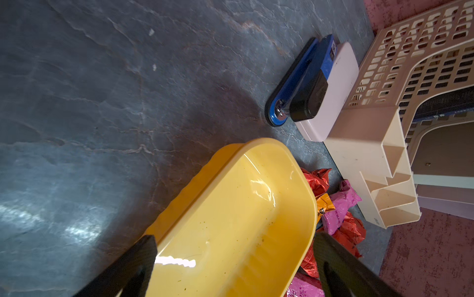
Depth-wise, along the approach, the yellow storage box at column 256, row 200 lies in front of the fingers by 118 mm.
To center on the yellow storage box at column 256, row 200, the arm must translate right.
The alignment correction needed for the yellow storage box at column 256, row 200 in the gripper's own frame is 31 mm right and 83 mm down.
